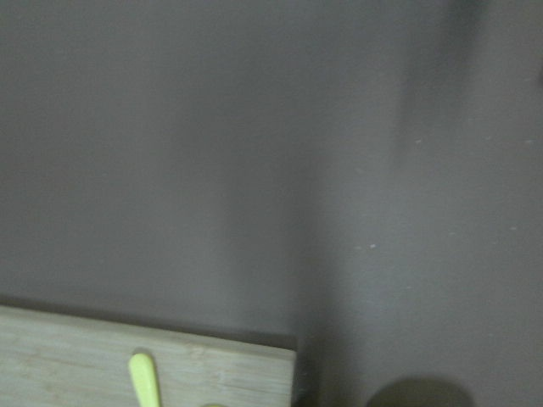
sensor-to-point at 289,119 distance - 31cm.
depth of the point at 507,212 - 29cm.
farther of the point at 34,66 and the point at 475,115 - The point at 34,66.
